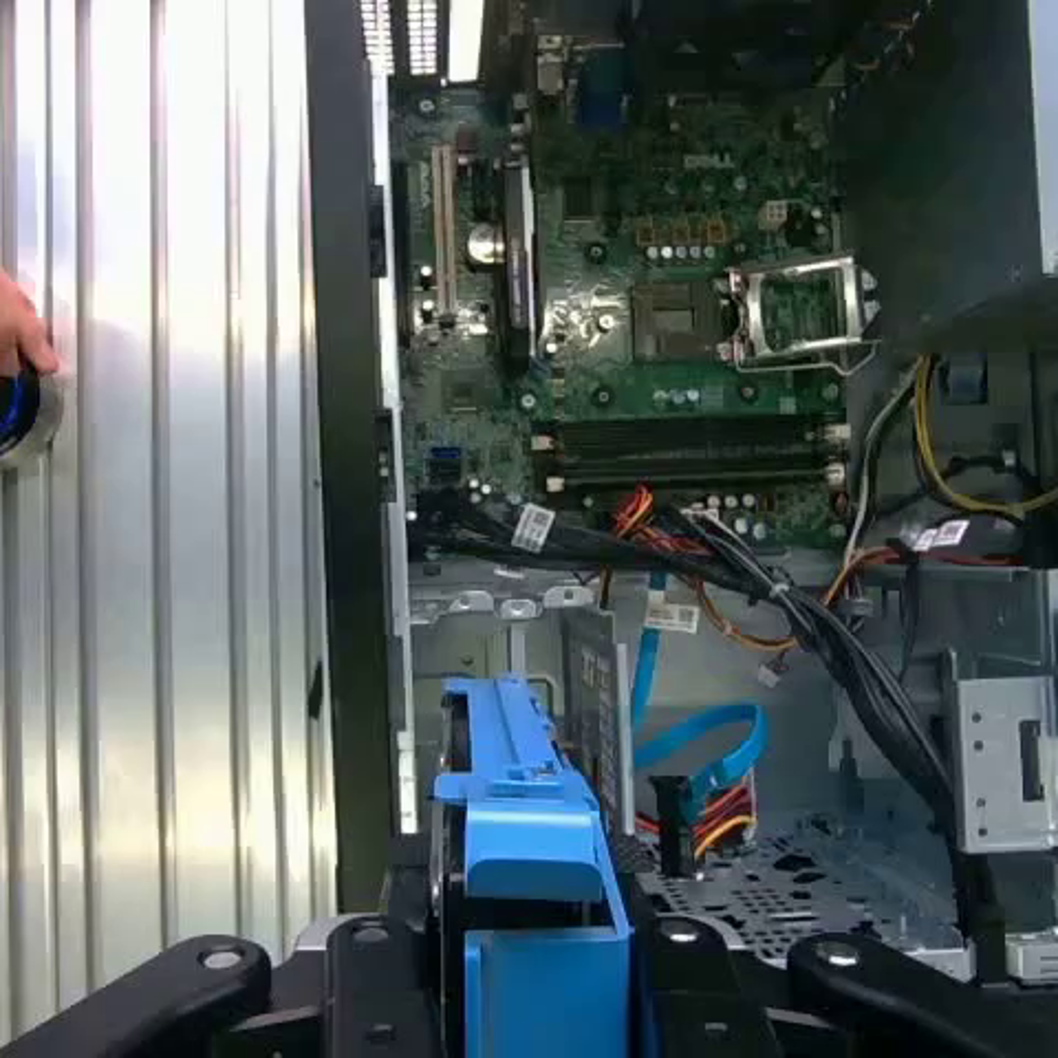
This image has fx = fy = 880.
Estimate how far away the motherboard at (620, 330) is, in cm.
41.9
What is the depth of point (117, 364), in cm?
46.6
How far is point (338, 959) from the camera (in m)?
0.10
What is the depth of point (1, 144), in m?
0.47
